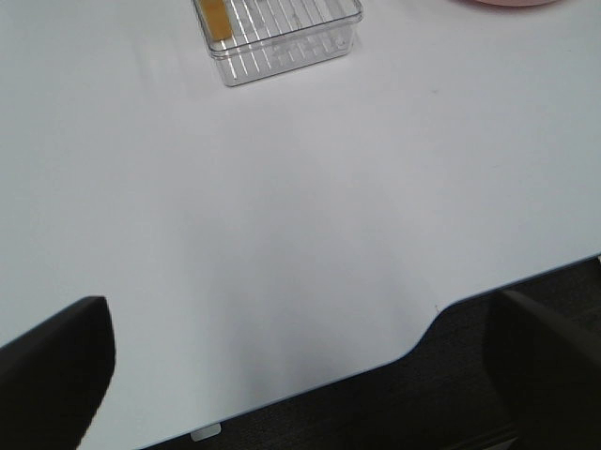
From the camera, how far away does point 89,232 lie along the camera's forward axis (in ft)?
1.178

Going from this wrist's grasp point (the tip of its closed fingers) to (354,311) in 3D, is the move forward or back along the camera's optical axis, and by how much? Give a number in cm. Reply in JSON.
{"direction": "forward", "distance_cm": 21.0}

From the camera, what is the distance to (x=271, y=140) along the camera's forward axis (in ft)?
1.286

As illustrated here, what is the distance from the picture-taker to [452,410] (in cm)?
88.6

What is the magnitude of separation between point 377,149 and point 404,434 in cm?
69.0

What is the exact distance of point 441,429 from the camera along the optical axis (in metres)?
0.869

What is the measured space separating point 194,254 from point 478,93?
27.8 cm

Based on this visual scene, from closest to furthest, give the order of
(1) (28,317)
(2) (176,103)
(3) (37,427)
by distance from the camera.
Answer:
(3) (37,427), (1) (28,317), (2) (176,103)

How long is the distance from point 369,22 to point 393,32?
25 mm

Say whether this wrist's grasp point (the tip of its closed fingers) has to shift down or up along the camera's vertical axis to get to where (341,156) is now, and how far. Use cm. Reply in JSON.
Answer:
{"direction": "up", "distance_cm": 7.2}

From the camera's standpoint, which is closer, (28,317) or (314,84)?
(28,317)

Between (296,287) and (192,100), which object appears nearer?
(296,287)

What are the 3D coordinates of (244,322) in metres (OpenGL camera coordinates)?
(-0.038, -0.084, -0.328)

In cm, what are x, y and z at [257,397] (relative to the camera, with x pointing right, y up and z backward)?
(-2.7, -12.8, -30.8)

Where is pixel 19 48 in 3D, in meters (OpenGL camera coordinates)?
(-0.261, 0.146, -0.437)

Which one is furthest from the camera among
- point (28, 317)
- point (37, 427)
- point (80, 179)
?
point (80, 179)

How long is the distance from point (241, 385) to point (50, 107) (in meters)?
0.290

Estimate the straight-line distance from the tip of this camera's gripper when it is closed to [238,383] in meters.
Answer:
0.214

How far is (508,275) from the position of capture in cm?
34.1

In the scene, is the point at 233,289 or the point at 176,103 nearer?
the point at 233,289

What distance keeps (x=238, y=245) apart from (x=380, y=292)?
111 mm

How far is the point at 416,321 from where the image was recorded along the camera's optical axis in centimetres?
32.8

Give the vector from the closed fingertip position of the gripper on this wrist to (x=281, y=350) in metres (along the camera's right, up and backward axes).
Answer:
(-0.012, -0.069, -0.199)

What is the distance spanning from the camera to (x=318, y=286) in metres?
0.338

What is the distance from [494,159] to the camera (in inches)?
14.97

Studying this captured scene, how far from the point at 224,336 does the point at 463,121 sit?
0.858 feet

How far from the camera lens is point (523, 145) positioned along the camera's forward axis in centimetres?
38.5
